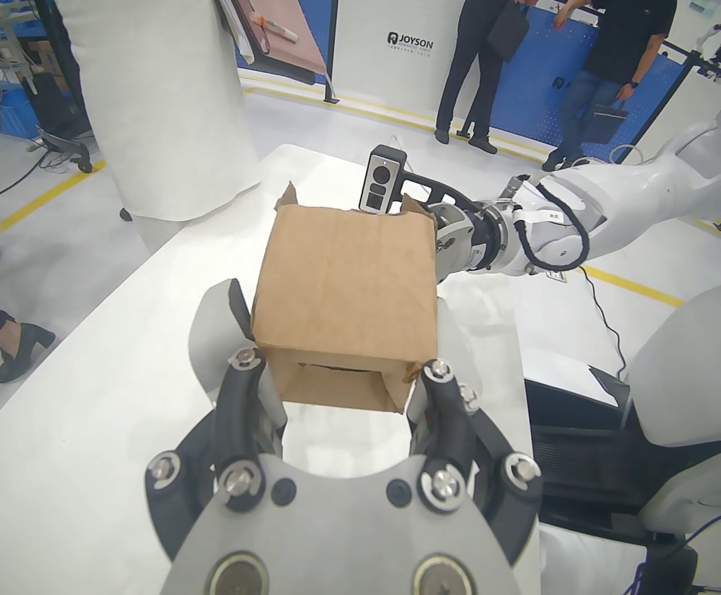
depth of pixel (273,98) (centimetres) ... 270
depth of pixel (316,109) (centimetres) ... 266
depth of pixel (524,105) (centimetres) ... 239
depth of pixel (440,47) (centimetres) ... 226
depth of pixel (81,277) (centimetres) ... 108
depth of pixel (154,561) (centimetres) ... 20
